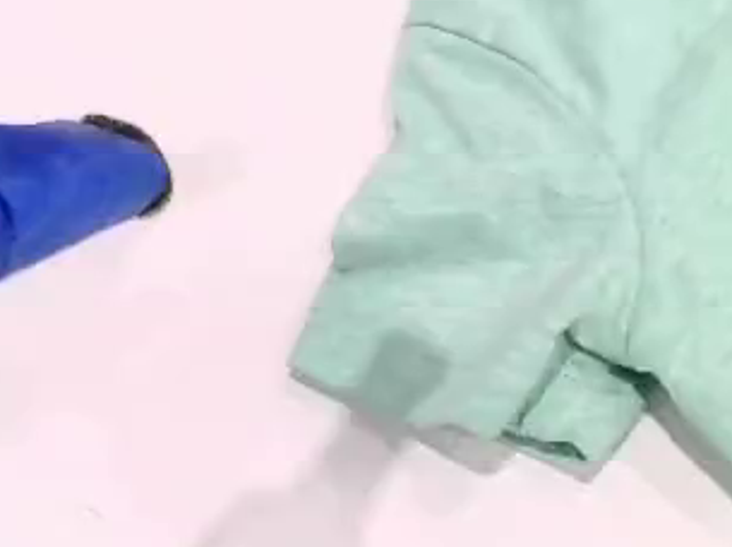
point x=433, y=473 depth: 17 cm
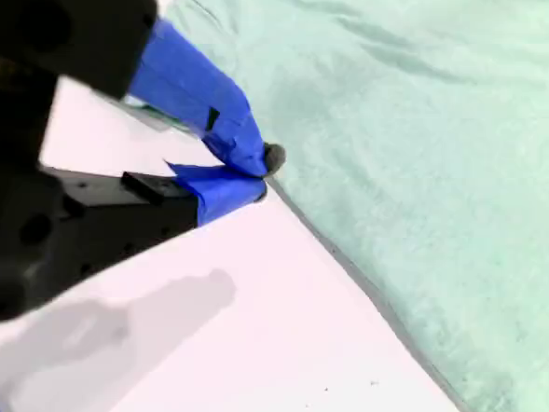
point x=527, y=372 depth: 11 cm
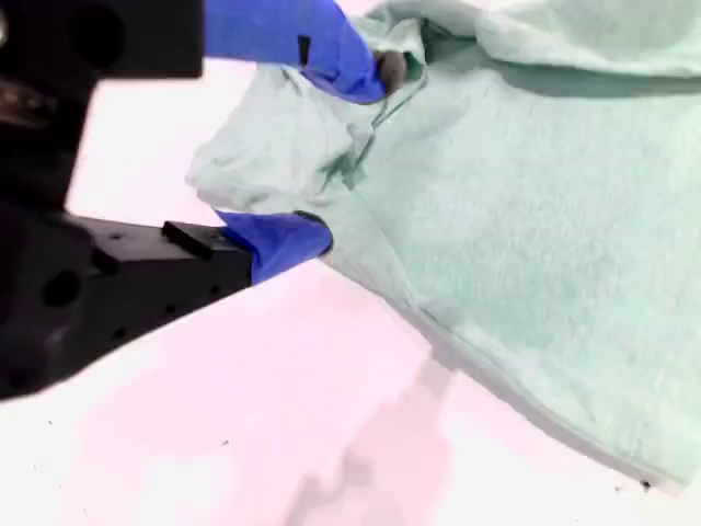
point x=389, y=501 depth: 16 cm
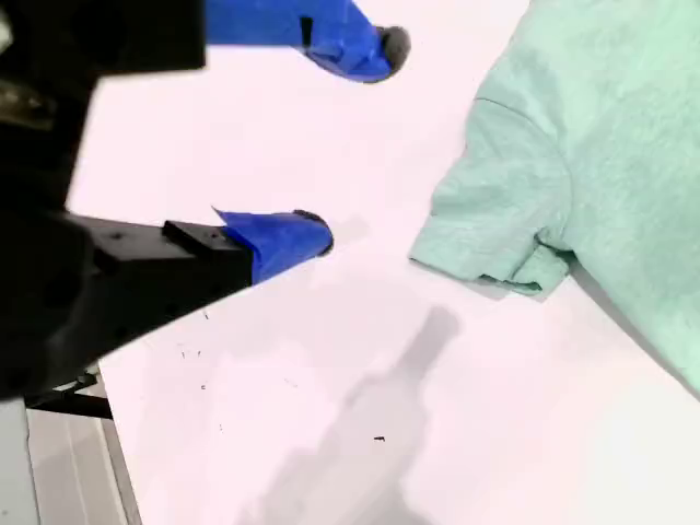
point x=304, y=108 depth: 24 cm
